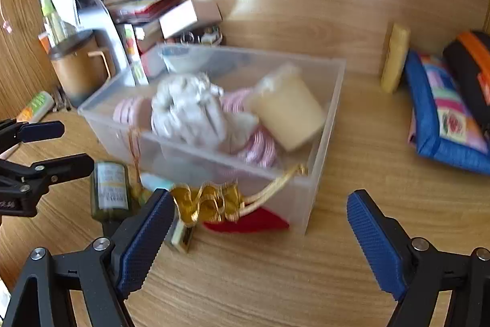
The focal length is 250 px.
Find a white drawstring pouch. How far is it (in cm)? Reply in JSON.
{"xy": [186, 111], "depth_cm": 17.2}
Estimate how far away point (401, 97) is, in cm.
32.4
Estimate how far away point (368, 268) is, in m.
0.163
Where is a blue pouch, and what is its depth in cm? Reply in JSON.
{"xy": [447, 118], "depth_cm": 19.7}
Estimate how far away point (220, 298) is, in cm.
15.5
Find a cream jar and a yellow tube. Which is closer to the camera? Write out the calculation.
Cream jar: at (287, 111), depth ≈ 21.6 cm
Yellow tube: at (395, 58), depth ≈ 28.9 cm
Depths: 21.6 < 28.9
Closer to the camera: cream jar
